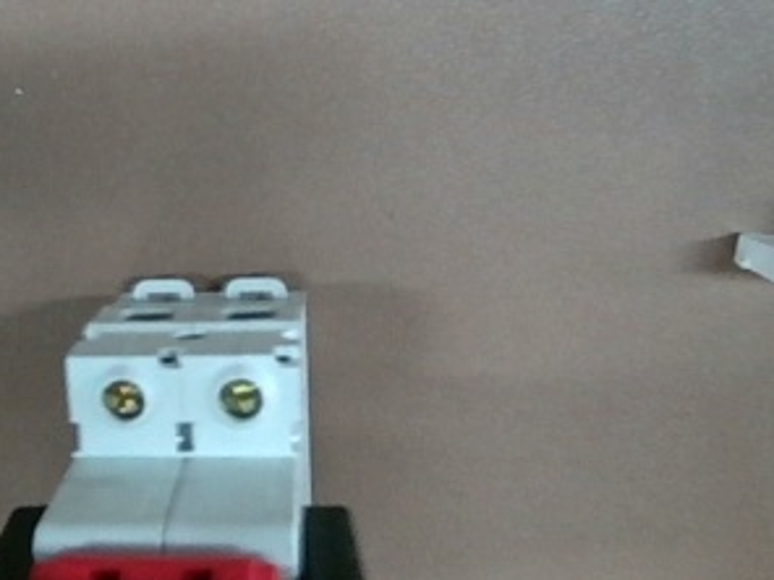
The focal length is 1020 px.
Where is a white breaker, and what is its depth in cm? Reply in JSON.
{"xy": [171, 529], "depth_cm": 13.6}
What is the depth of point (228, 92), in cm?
18.7
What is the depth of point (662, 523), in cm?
20.0
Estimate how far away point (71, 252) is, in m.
0.19
